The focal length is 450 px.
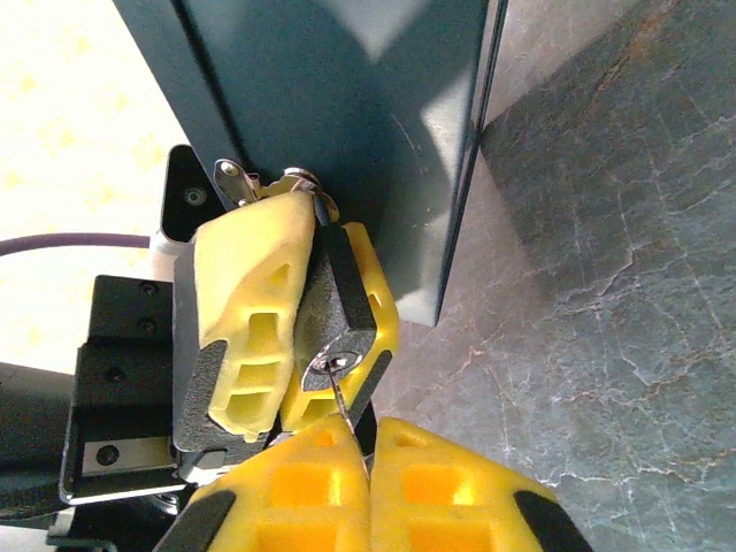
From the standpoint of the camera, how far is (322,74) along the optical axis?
8.8 centimetres

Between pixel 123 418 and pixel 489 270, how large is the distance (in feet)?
0.548

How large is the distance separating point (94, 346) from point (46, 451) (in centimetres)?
6.8

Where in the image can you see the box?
(346,104)

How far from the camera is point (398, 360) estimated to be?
1.088 ft

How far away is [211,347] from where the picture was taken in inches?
4.03

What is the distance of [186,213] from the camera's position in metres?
0.178

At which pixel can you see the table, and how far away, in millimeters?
[621, 289], 144 millimeters

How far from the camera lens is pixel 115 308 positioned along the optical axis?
0.478 ft

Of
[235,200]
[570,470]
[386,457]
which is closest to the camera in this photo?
[386,457]

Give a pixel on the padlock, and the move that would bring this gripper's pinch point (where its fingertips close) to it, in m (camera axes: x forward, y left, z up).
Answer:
(342, 308), offset (-0.001, 0.007, 0.028)

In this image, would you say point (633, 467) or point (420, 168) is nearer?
point (420, 168)

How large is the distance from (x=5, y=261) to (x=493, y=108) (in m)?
0.691

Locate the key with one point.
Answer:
(342,405)

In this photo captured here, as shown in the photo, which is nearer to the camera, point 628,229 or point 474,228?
point 628,229

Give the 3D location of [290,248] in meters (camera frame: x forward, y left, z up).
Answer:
(0.098, 0.018, 0.005)

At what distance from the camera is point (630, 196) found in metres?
0.145

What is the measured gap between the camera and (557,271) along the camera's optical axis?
0.175 metres

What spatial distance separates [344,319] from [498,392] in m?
0.137

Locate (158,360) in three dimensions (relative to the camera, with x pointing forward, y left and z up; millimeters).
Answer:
(147, 71, -29)

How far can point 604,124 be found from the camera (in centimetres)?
16.0
